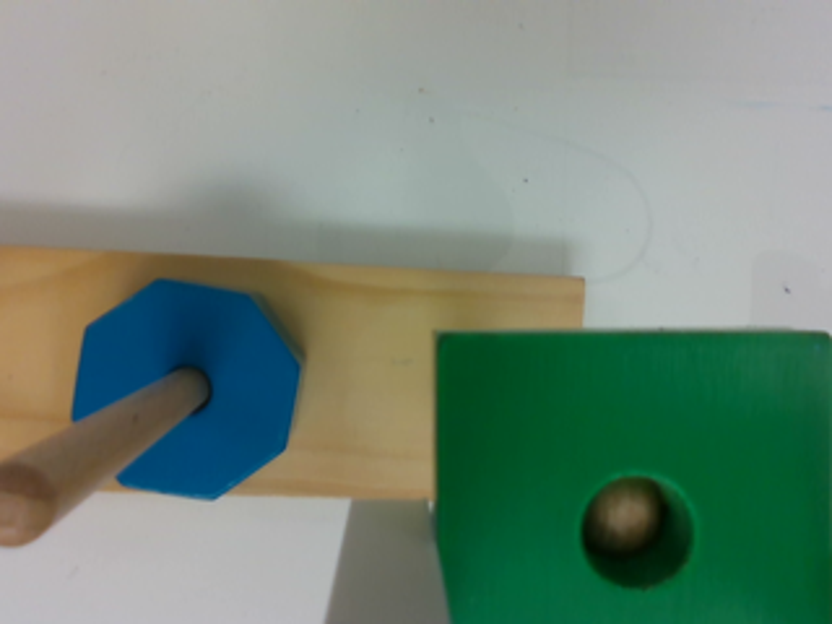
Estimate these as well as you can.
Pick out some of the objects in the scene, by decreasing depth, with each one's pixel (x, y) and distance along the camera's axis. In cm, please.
wooden peg board: [365, 414]; 29.2 cm
blue octagonal block: [253, 370]; 26.0 cm

